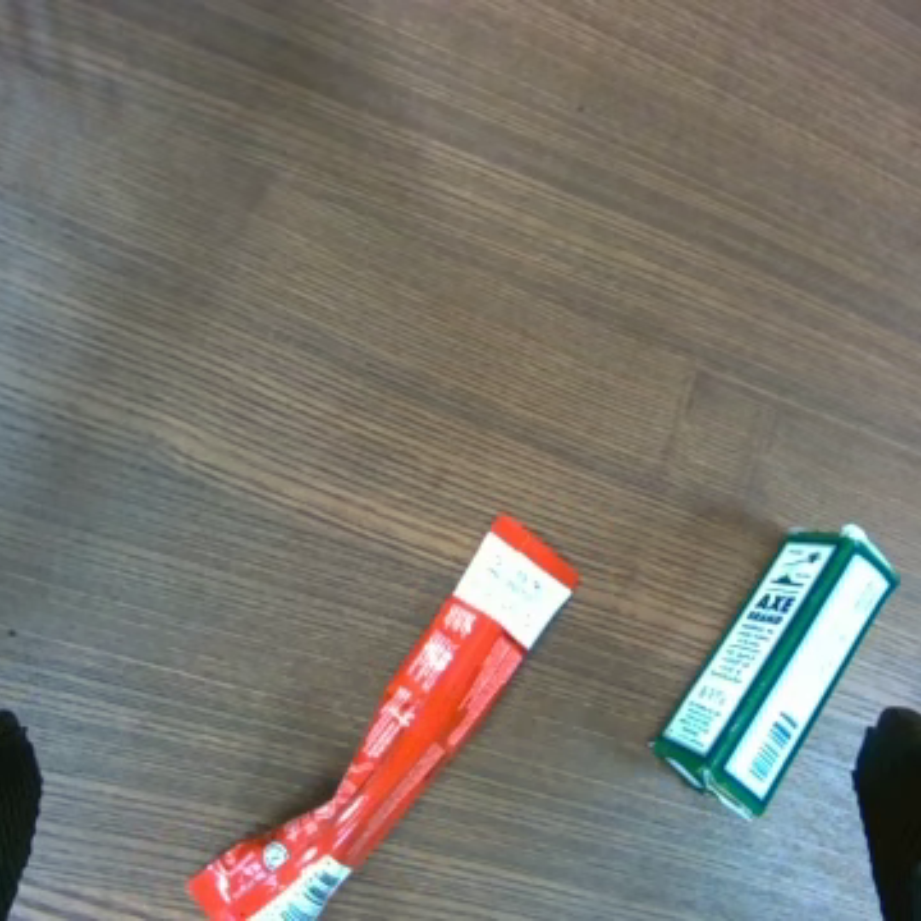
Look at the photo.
What is the current distance between the fingertips and the narrow green box @ (732, 738)? Answer in cm. -> The narrow green box @ (732, 738) is 18.8 centimeters away.
Need to align with the red packet @ (277, 873): what's my horizontal and vertical correction? Answer in cm. -> Needs 5.0 centimeters to the left and 13.8 centimeters down to point at the red packet @ (277, 873).
How far must the jaws travel forward to reach the level of the red packet @ (277, 873)? Answer in cm. -> About 9.1 centimeters, forward only.
